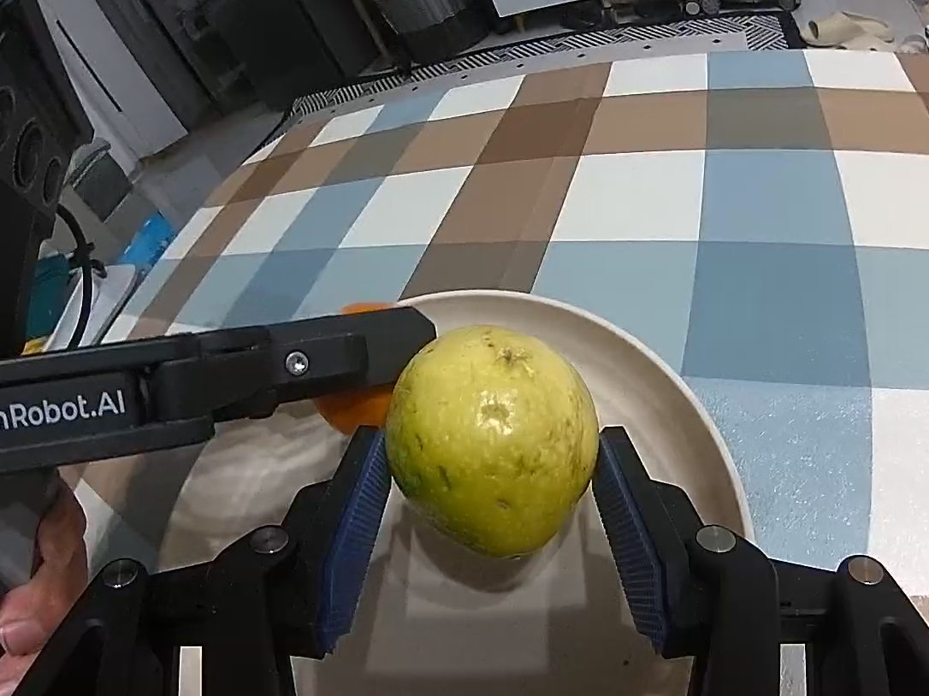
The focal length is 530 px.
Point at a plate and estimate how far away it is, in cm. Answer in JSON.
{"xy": [487, 693], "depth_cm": 11.8}
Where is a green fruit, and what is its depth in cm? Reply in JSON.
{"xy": [491, 427], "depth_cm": 9.7}
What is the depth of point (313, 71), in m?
1.937
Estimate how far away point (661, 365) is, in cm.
13.9
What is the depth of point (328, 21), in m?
1.785
